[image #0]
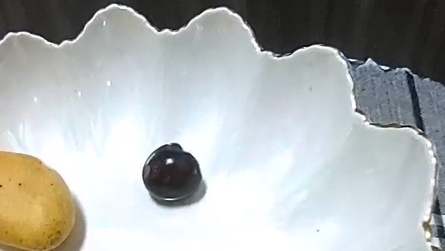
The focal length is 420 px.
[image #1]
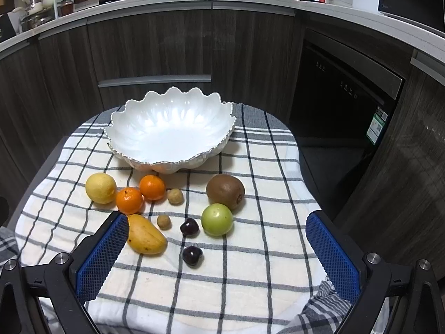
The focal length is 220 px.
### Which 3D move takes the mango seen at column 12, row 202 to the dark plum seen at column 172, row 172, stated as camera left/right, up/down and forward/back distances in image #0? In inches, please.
2.9 inches right, 0.6 inches up, 0.9 inches forward.

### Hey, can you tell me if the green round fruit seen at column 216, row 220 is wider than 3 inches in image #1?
No.

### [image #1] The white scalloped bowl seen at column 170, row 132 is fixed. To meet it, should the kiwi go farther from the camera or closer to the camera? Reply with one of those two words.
Farther.

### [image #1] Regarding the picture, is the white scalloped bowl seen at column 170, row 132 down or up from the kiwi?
Up.

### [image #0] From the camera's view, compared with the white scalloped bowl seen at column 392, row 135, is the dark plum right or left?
Left.

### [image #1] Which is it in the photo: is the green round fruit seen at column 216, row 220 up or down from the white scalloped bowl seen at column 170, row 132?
Down.

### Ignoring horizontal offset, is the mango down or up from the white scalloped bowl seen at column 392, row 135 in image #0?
Down.

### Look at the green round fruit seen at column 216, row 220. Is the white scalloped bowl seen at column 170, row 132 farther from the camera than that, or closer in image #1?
Farther.

